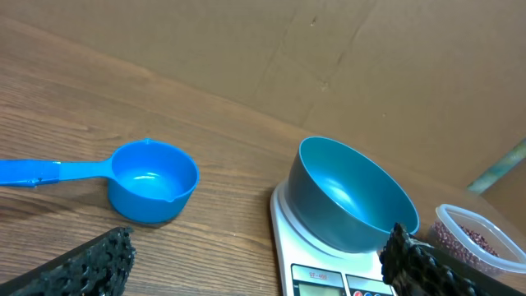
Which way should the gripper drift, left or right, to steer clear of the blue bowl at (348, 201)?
Left
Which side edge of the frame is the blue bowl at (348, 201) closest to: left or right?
Right
